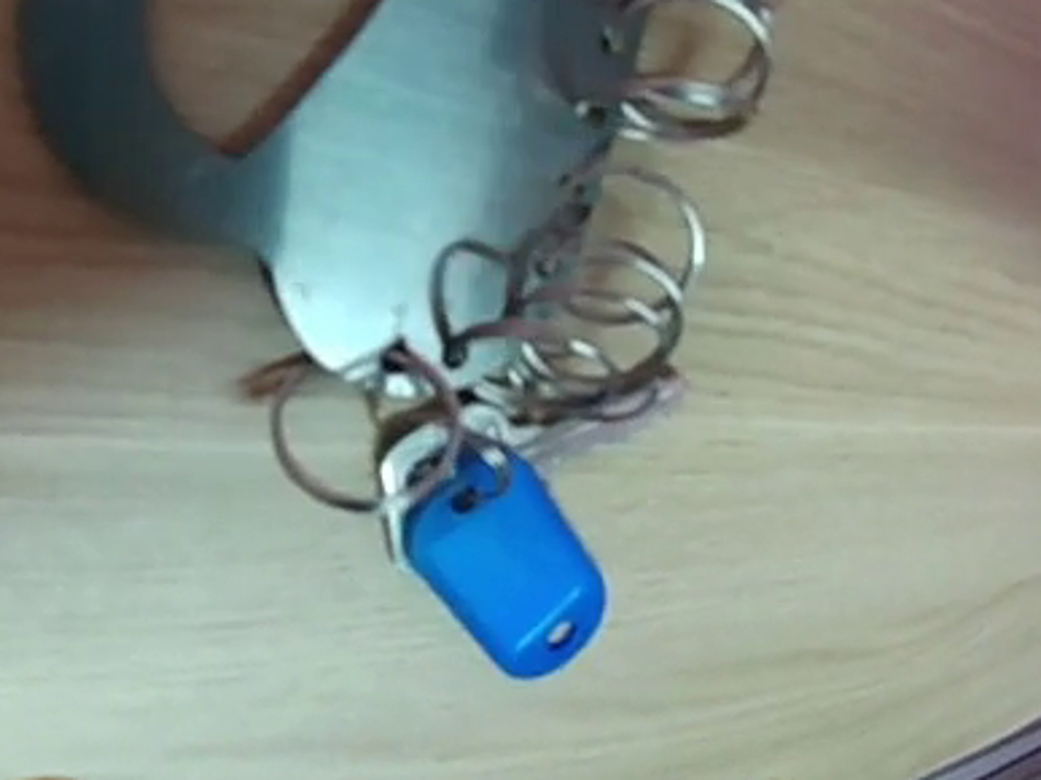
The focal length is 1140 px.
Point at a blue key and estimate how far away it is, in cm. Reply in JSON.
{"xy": [496, 547], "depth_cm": 15.0}
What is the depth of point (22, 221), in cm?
11.5
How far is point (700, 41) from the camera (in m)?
0.15
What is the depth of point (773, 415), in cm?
18.3
